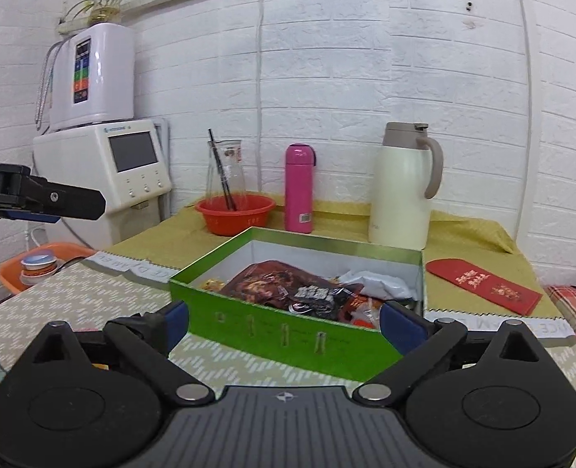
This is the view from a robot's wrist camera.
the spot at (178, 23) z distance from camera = 704mm
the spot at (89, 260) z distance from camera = 517mm
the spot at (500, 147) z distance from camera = 565mm
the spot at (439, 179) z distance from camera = 504mm
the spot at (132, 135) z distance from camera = 718mm
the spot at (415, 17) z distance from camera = 532mm
